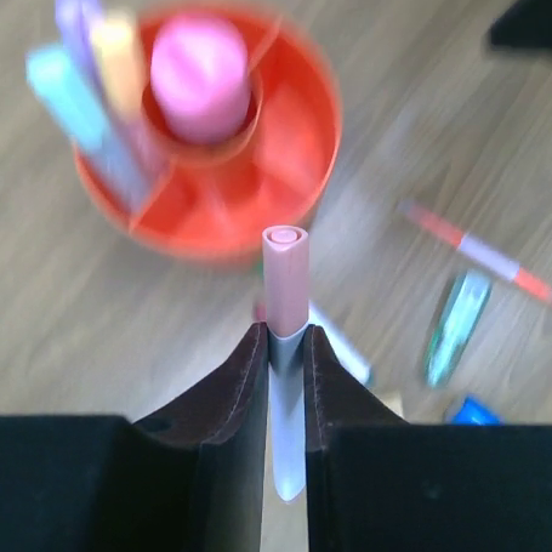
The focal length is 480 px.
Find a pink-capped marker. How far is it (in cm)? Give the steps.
Location: (199, 69)
Opposite edges: (151, 80), (249, 80)
Size in pixels = 249 - 151 = 98 px
Actual size ≈ 4.4 cm
Distance from the camera = focal length · actual size / size in pixels = 480 · 4.4 / 98 = 21.6 cm
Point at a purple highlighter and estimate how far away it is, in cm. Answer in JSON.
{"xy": [78, 0], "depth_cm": 23.3}
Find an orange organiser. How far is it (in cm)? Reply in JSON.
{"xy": [223, 192], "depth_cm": 29.8}
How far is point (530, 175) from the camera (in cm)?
37.6
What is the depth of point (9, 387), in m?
0.332
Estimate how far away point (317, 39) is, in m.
0.380
